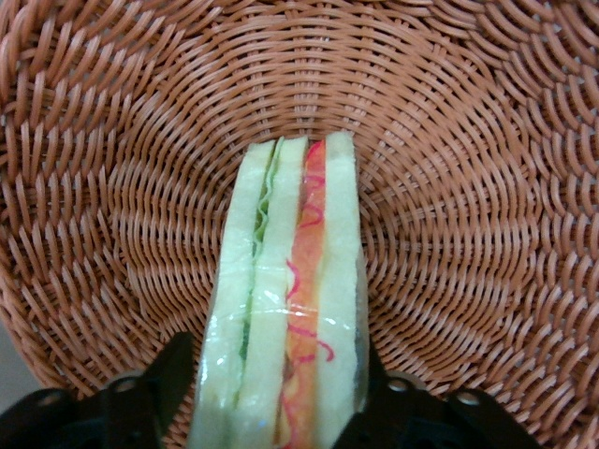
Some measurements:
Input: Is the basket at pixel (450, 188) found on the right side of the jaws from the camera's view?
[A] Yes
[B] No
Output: [A] Yes
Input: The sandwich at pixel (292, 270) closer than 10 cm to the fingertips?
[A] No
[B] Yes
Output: [B] Yes
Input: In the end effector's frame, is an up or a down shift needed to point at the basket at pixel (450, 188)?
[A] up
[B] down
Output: [A] up
